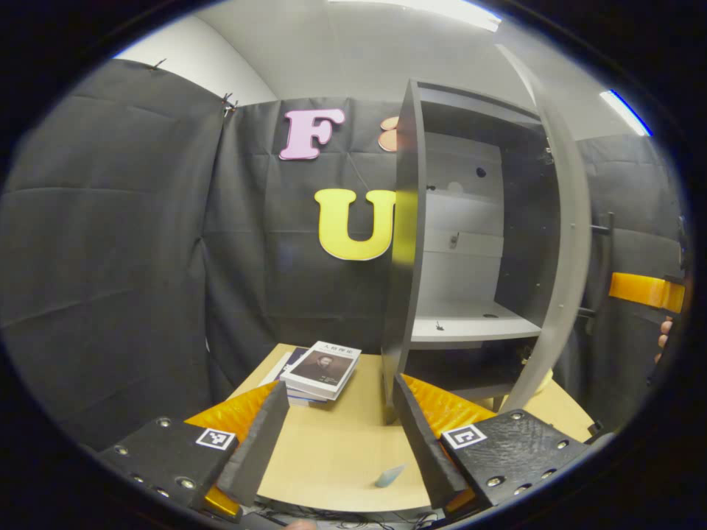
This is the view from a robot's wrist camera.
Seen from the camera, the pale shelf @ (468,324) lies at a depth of 0.526m.
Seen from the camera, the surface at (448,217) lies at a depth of 0.723m.
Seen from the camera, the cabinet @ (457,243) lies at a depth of 0.726m.
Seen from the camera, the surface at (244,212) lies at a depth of 0.948m.
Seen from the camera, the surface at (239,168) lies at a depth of 0.943m.
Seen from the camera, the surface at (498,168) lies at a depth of 0.685m.
